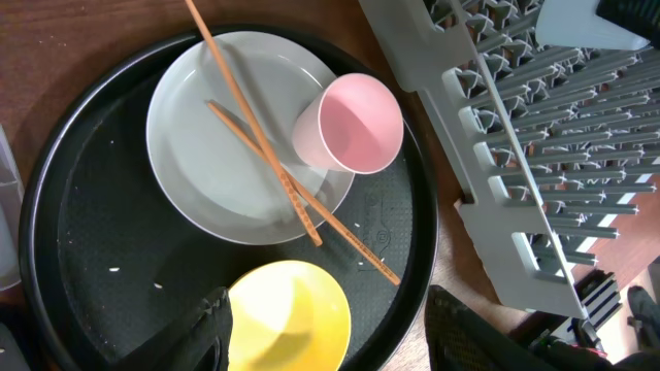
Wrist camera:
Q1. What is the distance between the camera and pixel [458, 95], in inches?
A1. 13.0in.

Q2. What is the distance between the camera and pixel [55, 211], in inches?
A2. 9.7in.

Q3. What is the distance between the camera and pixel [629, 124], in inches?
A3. 14.9in.

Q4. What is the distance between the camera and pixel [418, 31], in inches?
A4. 13.0in.

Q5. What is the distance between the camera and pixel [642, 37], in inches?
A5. 10.4in.

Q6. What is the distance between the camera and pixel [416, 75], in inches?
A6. 14.1in.

